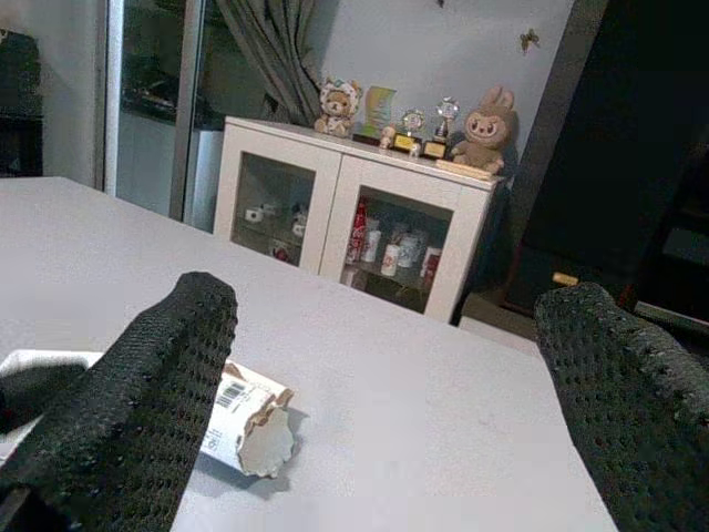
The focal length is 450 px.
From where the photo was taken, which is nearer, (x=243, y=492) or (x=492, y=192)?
(x=243, y=492)

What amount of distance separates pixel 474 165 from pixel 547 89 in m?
0.262

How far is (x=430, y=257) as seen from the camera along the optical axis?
1135 mm

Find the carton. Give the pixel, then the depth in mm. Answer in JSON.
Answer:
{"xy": [250, 426], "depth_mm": 302}

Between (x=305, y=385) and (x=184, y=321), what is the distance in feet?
1.268

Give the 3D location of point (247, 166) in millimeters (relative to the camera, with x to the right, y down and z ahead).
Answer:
(-293, -260, 1222)

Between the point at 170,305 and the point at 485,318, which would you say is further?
the point at 485,318

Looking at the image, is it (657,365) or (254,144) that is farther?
(254,144)

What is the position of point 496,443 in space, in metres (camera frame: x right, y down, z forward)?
(0.137, 0.175, 0.423)

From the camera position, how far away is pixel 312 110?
1416 mm

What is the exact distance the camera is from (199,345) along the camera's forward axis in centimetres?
8.1

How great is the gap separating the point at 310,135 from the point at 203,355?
1.114m

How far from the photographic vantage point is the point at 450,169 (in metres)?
1.023

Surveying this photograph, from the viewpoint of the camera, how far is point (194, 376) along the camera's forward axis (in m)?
0.079

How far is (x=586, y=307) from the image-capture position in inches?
3.38

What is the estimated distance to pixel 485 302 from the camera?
1061 mm

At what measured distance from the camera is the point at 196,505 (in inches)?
11.52
